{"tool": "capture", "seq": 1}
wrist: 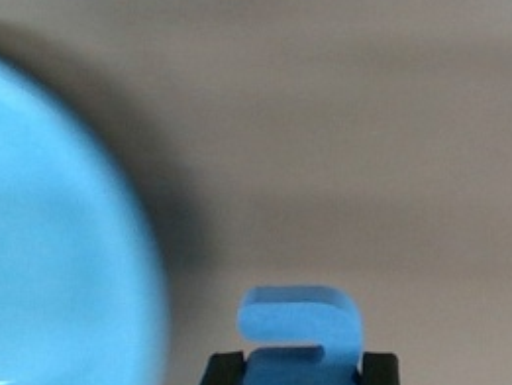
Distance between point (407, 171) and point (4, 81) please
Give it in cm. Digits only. 13.9
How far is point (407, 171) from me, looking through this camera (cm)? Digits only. 25.2
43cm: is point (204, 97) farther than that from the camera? No.
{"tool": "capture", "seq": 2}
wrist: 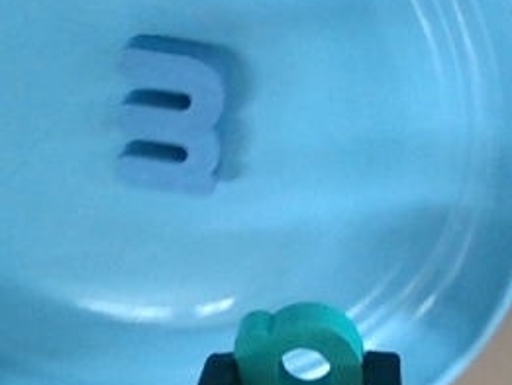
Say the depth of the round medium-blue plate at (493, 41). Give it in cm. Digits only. 14.4
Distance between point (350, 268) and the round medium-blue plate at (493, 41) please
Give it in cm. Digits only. 7.2
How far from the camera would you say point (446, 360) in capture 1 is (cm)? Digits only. 27.6
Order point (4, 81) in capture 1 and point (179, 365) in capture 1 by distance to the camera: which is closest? point (4, 81) in capture 1
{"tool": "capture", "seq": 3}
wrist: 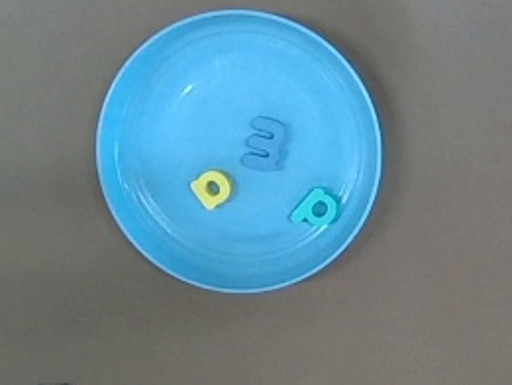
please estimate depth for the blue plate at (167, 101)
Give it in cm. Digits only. 54.6
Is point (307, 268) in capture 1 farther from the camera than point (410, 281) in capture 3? No.
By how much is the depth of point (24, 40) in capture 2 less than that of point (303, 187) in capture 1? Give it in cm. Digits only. 9.3
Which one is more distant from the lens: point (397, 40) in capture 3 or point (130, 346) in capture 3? point (130, 346) in capture 3
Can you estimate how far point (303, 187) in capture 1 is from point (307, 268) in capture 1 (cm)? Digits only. 3.1
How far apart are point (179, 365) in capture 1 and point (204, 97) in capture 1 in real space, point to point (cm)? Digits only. 11.1
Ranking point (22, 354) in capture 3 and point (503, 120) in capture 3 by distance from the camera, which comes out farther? point (22, 354) in capture 3
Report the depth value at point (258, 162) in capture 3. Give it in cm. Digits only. 54.7
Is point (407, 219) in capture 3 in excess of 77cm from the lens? No.
